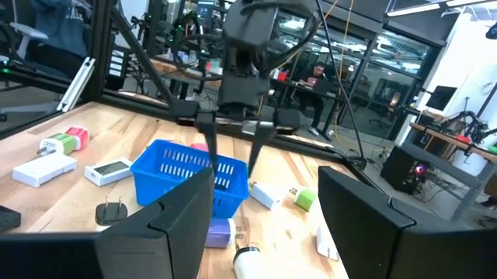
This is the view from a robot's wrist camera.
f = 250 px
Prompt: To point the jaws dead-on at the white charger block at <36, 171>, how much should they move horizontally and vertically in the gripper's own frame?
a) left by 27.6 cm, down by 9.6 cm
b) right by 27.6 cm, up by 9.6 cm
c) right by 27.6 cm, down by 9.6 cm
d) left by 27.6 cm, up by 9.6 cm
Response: a)

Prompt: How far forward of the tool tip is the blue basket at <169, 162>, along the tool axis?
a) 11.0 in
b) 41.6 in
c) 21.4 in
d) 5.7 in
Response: a)

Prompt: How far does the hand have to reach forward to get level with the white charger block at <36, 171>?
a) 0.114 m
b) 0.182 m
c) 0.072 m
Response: b)

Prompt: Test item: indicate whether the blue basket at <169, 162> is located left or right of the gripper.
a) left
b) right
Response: a)

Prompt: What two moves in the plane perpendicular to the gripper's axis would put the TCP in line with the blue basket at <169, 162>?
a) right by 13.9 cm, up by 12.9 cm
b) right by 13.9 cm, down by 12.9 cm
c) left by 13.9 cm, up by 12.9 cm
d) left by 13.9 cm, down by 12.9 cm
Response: d)

